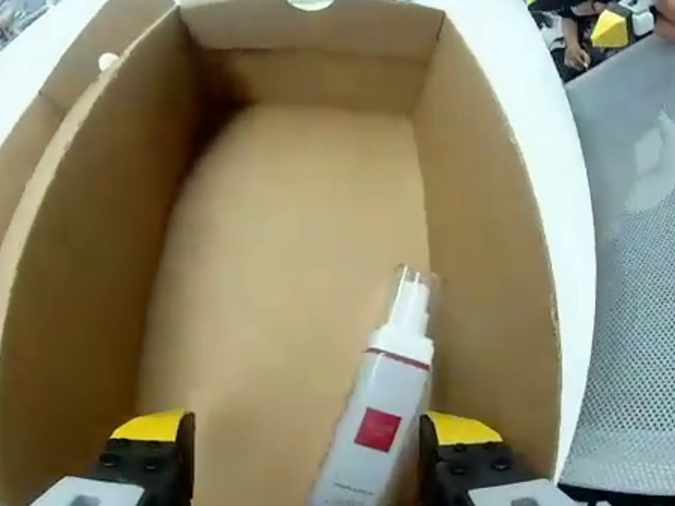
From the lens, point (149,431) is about 3.0 inches away.
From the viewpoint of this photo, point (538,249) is 3.3 inches away.
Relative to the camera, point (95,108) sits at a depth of 3.6 inches.
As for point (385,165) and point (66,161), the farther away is point (385,165).
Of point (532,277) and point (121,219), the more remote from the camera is point (121,219).
